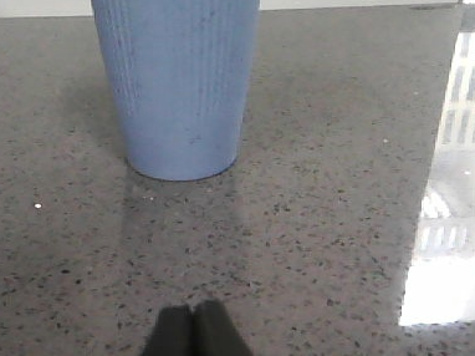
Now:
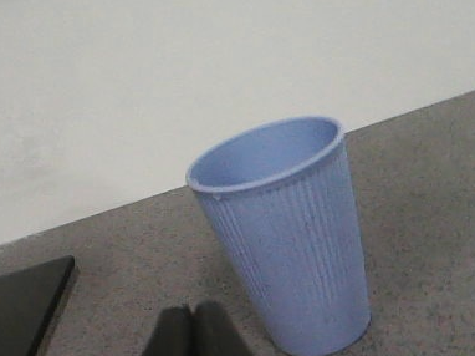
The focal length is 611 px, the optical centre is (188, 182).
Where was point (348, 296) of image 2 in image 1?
[222, 121]
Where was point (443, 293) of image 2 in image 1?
[313, 152]
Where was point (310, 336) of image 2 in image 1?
[170, 155]
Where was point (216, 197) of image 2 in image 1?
out of view
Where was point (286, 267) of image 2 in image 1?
[168, 62]
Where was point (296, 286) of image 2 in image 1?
[172, 90]
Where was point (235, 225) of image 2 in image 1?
out of view
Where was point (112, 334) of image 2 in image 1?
out of view
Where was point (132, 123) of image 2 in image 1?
out of view
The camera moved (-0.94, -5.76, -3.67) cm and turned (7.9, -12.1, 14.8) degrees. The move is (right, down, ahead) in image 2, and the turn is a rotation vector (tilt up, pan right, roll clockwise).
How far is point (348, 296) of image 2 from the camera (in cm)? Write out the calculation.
Same point in image 1: (222, 121)
Lens distortion: small
With the camera's turn undone = (222, 121) rotated by (-7.9, 12.1, -14.8) degrees = (347, 180)
Parallax in y = 180 - 296 = -116 px
Pixels from centre = 180 - 182 = -2 px
Depth = (focal length · move down - pixels from centre · move ahead) / parallax = (611 · (-5.76) - (-2) · (-3.67)) / (-116) = (-3519.36 - 7.34) / (-116) = -3526.7 / (-116) = 30.4 cm
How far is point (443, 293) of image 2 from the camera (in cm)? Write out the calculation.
Same point in image 1: (313, 152)
Lens distortion: small
With the camera's turn undone = (313, 152) rotated by (-7.9, 12.1, -14.8) degrees = (452, 186)
Parallax in y = 186 - 293 = -107 px
Pixels from centre = 186 - 182 = 4 px
Depth = (focal length · move down - pixels from centre · move ahead) / parallax = (611 · (-5.76) - 4 · (-3.67)) / (-107) = (-3519.36 - (-14.68)) / (-107) = -3504.68 / (-107) = 32.8 cm
